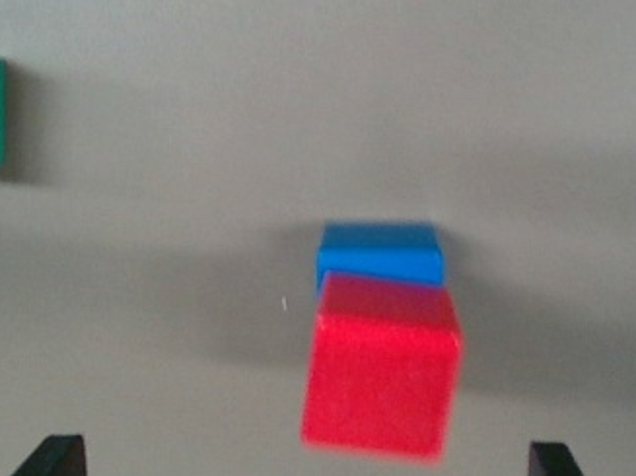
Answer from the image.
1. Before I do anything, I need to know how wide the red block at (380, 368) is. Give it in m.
Best guess: 0.050 m.
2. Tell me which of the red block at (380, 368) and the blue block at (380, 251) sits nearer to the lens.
The red block is closest.
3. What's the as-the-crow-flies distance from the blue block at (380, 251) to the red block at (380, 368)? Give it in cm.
Roughly 5.5 cm.
